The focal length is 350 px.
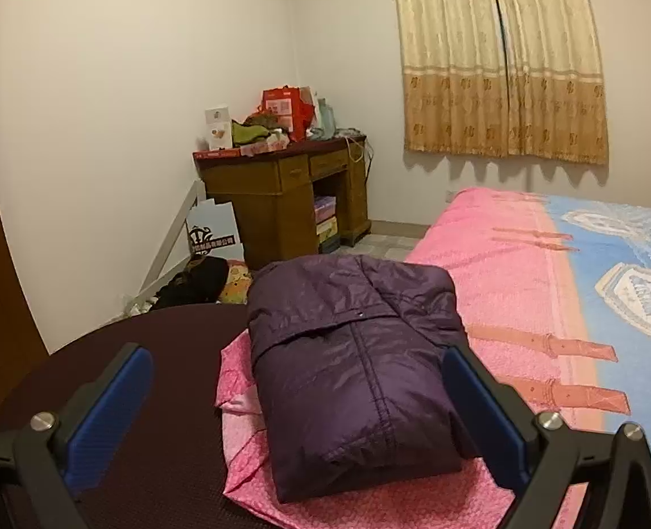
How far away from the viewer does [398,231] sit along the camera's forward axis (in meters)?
2.525

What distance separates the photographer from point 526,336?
0.474 metres

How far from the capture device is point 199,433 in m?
0.331

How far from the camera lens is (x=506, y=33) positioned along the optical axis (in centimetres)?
158.4

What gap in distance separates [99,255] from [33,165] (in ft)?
1.681

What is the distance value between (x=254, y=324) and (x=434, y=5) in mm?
2338

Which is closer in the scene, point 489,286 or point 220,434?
point 220,434

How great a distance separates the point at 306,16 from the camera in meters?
2.178

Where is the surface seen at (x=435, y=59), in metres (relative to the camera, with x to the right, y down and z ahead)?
(0.743, -1.302, 1.891)

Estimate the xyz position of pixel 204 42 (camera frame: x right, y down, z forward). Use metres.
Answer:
(-0.669, -1.272, 1.614)

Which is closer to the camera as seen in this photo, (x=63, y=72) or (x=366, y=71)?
(x=63, y=72)

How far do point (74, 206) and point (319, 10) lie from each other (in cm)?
217.5

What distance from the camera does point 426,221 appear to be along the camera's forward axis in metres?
2.422

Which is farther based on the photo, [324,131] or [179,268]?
[324,131]

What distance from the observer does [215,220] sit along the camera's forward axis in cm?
174.5

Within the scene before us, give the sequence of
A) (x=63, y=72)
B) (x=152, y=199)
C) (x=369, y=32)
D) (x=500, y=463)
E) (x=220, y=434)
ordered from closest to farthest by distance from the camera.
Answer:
1. (x=500, y=463)
2. (x=220, y=434)
3. (x=63, y=72)
4. (x=152, y=199)
5. (x=369, y=32)

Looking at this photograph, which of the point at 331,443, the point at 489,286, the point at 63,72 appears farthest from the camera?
the point at 63,72

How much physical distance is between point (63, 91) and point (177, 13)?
2.669 ft

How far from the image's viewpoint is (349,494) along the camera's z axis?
25.6 cm

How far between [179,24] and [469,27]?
1746mm

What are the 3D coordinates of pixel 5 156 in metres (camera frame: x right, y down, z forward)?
(-1.224, -0.410, 0.869)

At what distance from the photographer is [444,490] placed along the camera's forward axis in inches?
10.19
